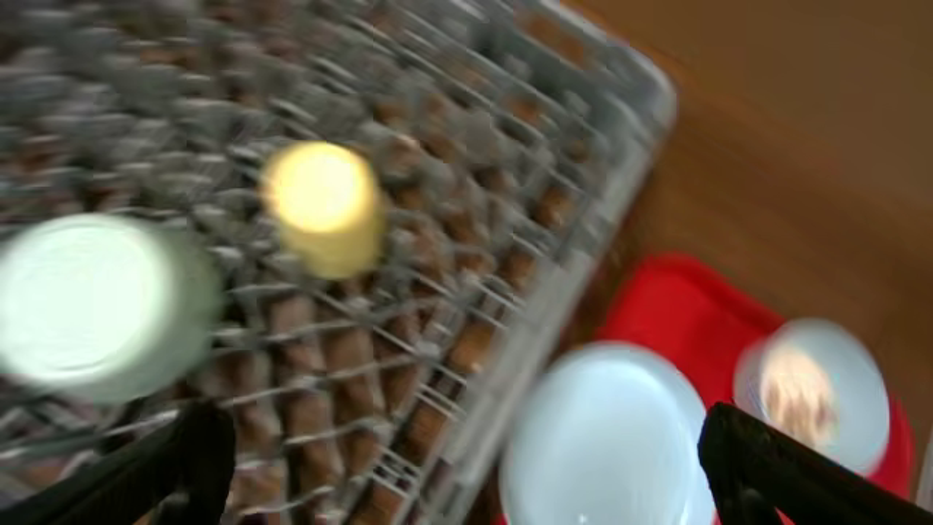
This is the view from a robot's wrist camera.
Input: Does the yellow cup measure less than 200 mm in width? Answer yes or no.
Output: yes
Input: Answer up or down. In the frame, which way is the mint bowl seen at x=95, y=308 from the yellow cup?
Output: down
Input: Which horizontal direction does the mint bowl seen at x=95, y=308 take toward the yellow cup in this image, right or left?
Output: right
